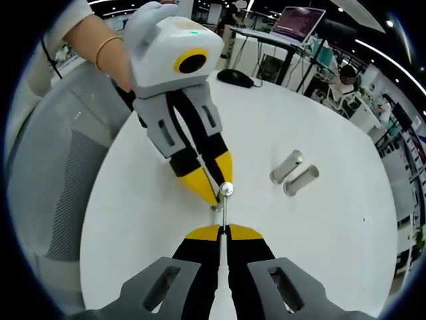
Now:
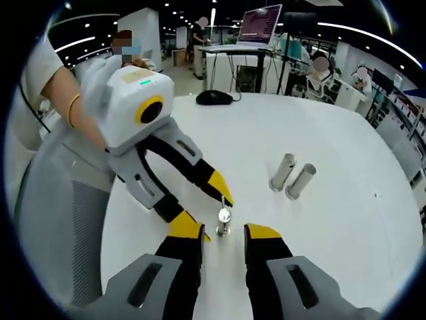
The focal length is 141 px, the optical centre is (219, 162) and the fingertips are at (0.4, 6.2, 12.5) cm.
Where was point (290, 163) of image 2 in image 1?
[296, 160]
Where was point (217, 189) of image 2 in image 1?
[221, 171]
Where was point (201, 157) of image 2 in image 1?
[219, 131]
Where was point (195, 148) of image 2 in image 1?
[217, 119]
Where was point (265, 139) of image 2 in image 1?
[276, 131]
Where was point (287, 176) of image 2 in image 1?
[290, 172]
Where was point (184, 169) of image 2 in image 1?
[197, 137]
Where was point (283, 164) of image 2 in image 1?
[289, 159]
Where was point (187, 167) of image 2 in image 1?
[202, 135]
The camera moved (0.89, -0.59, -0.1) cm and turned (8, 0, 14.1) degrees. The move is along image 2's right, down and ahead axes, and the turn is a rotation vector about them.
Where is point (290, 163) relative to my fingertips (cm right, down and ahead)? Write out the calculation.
In image 1: (296, 160)
Lens distortion: too large to triangulate
Depth by eye ≈ 16.5 cm
Right of the camera ≈ 9.0 cm
Down from the camera ≈ 0.1 cm
Offset = (right, down, depth) - fingertips = (9.0, 0.1, 16.5) - (0.4, 6.2, 12.5) = (8.6, -6.1, 4.0) cm
Between the fingers? no
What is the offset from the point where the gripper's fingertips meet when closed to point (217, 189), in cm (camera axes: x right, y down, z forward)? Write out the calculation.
In image 1: (221, 171)
Lens distortion: small
With the camera's turn undone = (221, 171) rotated by (-8, 0, -14.1) degrees = (226, 190)
Parallax in x = 226 - 217 = 9 px, too small to triangulate
Depth by eye ≈ 15.8 cm
Right of the camera = (x - centre x) × depth / focal length = (217 - 219) × 15.8 / 141 = -0.2 cm
Down from the camera = (y - centre y) × depth / focal length = (189 - 162) × 15.8 / 141 = 3.0 cm
Offset = (right, down, depth) - fingertips = (-0.2, 3.0, 15.8) - (0.4, 6.2, 12.5) = (-0.6, -3.2, 3.3) cm
Between the fingers? no
